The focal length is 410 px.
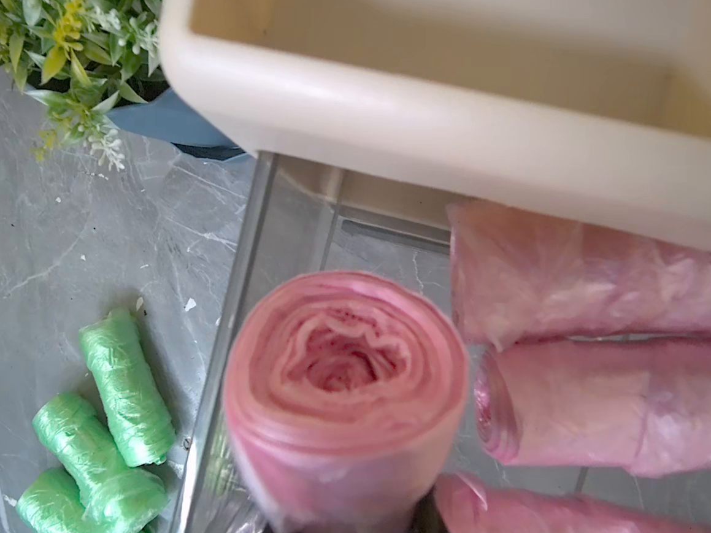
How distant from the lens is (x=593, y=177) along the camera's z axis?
0.06 metres

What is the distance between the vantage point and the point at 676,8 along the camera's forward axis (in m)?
0.08

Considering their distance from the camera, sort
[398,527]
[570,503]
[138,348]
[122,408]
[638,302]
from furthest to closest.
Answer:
[138,348] → [122,408] → [570,503] → [638,302] → [398,527]

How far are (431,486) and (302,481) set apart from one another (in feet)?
0.11

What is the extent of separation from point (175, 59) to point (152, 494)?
0.34 m

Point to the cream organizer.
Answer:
(445, 81)

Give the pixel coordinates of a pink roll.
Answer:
(343, 401)

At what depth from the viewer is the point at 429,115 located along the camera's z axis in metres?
0.06

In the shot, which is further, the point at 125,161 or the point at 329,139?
the point at 125,161

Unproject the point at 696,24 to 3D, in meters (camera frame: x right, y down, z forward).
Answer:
(0.065, -0.043, 0.079)

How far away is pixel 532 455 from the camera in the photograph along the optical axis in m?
0.12

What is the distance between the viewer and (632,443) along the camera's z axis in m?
0.12

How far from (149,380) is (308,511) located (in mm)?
295

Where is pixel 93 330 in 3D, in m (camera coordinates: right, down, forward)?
(-0.195, 0.044, 0.304)

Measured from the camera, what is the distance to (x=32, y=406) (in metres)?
0.34

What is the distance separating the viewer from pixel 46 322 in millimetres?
342

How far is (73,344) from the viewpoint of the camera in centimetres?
34.1

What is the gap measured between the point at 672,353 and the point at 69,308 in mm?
395

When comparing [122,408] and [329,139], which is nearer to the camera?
[329,139]
